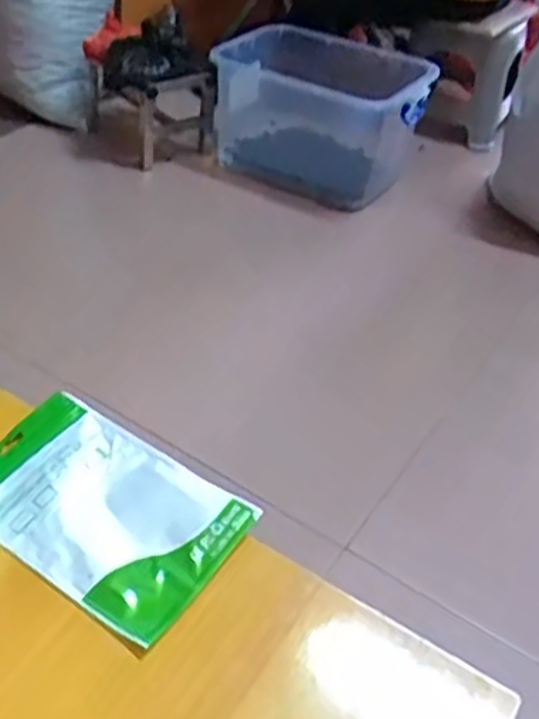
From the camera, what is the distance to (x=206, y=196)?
69.64 inches

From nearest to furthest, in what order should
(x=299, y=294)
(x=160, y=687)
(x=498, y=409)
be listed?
(x=160, y=687), (x=498, y=409), (x=299, y=294)

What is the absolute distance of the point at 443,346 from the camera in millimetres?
1673

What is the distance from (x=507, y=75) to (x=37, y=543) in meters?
1.611

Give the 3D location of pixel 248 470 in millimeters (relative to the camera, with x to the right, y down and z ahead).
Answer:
(-49, 250, 1931)

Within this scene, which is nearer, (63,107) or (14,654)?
(14,654)

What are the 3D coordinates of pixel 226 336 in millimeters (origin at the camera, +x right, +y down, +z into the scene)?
(-98, -52, 1877)

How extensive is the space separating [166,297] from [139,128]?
381 millimetres

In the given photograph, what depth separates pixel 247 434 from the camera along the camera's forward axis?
6.294ft

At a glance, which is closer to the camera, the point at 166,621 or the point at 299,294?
the point at 166,621

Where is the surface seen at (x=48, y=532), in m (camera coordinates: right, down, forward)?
(-0.135, 0.105, 0.512)

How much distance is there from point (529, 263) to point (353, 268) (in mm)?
355

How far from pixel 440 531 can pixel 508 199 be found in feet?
2.416

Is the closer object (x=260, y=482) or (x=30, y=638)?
(x=30, y=638)

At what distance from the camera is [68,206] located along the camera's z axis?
5.711ft

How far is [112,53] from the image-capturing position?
1.628 metres

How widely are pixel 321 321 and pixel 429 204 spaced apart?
347 millimetres

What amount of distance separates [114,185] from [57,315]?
1.111 ft

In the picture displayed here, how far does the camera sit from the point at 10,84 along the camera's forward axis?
1.711 metres

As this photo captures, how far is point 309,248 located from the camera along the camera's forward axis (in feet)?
5.723

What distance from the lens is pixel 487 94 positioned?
6.418 ft

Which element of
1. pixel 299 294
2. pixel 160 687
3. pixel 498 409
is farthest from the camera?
pixel 299 294

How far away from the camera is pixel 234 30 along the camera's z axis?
211.4 centimetres
